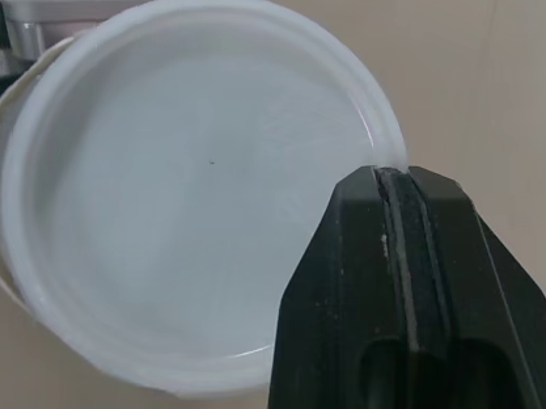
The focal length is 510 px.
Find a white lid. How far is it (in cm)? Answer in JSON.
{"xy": [182, 147], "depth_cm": 10.1}
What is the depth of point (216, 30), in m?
0.096
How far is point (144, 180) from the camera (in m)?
0.098
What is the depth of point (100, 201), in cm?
9.4
